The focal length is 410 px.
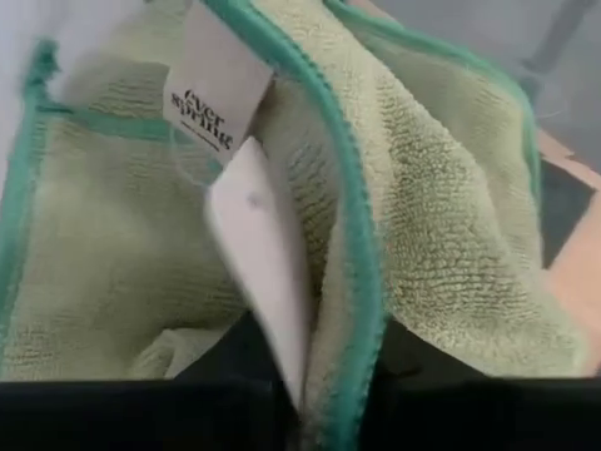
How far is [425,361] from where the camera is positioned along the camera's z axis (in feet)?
0.212

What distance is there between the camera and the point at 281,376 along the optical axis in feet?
0.204

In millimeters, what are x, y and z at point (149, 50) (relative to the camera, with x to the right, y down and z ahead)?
(-81, -94, 211)

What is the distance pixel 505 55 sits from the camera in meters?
0.299

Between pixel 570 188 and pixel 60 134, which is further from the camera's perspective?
pixel 570 188

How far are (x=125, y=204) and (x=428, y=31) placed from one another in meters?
0.226

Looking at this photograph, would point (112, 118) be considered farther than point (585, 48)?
No

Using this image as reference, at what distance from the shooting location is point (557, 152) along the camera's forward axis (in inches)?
12.54

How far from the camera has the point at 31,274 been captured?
0.681ft

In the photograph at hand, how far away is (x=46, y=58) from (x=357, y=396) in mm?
252

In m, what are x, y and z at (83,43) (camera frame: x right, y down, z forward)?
(-0.127, -0.107, 0.226)

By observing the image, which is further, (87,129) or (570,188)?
(570,188)

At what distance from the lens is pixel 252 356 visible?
0.064m

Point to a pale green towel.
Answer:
[388, 188]

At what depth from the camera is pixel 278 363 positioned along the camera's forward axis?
6.3 cm

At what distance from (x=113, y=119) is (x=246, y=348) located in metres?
0.193

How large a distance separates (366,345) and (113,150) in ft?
0.638

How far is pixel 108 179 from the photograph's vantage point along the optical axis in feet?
0.702
